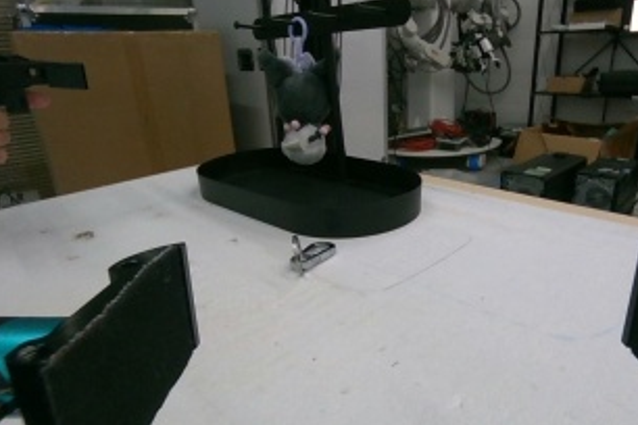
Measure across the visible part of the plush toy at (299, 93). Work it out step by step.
Physical size ≈ 11.4 cm
Edges: (290, 58), (316, 159)
Size in pixels = √((316 - 290)² + (159 - 58)²) = 104 px
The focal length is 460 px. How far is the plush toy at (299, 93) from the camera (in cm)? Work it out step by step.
Depth = focal length × physical size / size in pixels = 460 × 11.4 / 104 = 50.4 cm
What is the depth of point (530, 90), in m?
2.91
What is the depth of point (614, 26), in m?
2.50
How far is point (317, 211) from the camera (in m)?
0.40
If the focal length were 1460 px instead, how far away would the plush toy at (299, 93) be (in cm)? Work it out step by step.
Depth = focal length × physical size / size in pixels = 1460 × 11.4 / 104 = 160.0 cm
